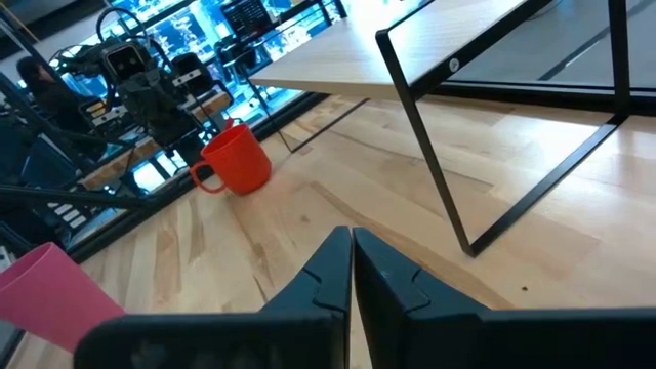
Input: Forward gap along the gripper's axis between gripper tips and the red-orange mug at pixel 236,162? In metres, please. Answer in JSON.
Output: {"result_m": 0.392}
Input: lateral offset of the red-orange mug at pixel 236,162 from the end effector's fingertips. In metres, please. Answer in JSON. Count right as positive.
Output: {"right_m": -0.149}
